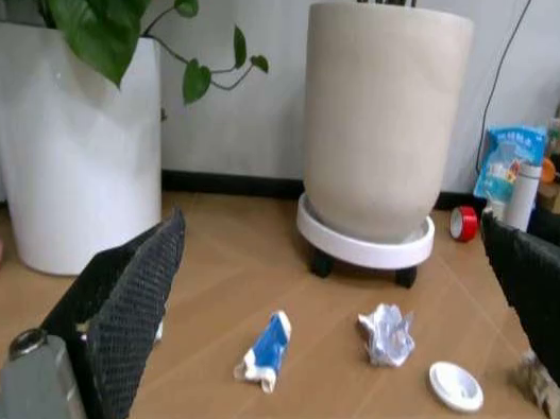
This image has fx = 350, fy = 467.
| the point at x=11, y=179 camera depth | 81.3 cm |
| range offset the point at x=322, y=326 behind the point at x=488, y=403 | 14.7 cm |
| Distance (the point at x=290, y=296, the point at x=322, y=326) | 11.1 cm |
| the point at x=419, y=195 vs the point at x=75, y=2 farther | the point at x=419, y=195 |
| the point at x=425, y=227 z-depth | 92.9 cm |
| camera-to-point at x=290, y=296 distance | 84.9 cm |
